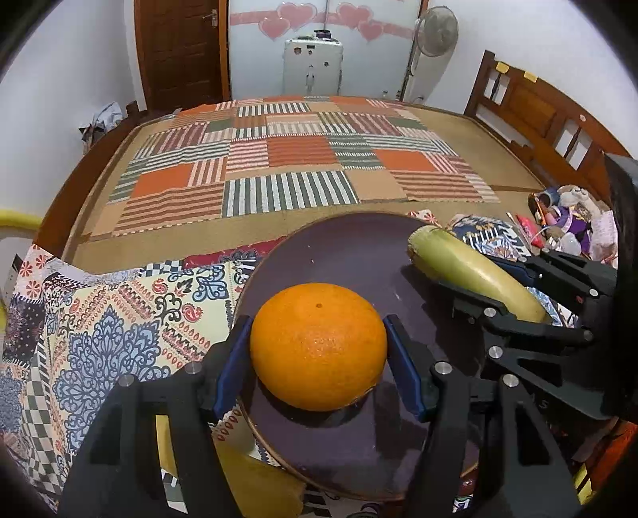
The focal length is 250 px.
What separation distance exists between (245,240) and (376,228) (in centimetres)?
30.9

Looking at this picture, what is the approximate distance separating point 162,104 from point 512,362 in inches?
112.76

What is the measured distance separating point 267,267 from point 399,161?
628mm

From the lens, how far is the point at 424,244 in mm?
154

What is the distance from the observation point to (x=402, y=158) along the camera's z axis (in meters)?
0.667

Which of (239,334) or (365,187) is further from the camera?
(365,187)

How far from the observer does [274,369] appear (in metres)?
0.088

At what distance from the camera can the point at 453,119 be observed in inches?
42.70

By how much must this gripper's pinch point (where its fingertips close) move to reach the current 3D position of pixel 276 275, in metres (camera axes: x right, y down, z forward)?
(-0.027, -0.023, 0.024)

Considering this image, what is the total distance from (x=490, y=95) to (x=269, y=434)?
1745 mm

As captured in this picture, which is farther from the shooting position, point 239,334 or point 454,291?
point 454,291

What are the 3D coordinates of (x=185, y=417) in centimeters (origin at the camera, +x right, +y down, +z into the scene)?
(-3.7, 4.5, 5.0)

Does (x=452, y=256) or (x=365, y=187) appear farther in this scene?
(x=365, y=187)

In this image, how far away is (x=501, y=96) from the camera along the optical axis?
2.945 feet

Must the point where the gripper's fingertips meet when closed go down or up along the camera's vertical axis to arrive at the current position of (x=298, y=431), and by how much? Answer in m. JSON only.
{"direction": "down", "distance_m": 0.054}

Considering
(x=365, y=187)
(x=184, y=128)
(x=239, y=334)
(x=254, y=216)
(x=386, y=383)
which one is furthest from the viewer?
(x=184, y=128)

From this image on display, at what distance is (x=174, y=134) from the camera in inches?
27.48

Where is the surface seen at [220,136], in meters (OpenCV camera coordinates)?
(-0.320, -0.387, 0.675)

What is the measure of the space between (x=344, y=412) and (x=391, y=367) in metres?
0.046

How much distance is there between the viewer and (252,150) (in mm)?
628

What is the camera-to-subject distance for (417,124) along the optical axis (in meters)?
0.895

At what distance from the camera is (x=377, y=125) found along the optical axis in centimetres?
80.8

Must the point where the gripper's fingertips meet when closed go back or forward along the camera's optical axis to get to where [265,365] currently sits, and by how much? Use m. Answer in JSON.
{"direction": "back", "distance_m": 0.039}

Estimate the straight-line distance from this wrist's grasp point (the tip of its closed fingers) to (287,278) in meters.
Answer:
0.040

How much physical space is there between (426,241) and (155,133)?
1.033 m

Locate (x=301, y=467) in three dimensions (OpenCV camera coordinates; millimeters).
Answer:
(-9, 101, 85)

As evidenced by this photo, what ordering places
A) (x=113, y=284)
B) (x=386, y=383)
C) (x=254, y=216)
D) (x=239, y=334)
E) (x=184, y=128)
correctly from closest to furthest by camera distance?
(x=239, y=334) < (x=386, y=383) < (x=113, y=284) < (x=254, y=216) < (x=184, y=128)
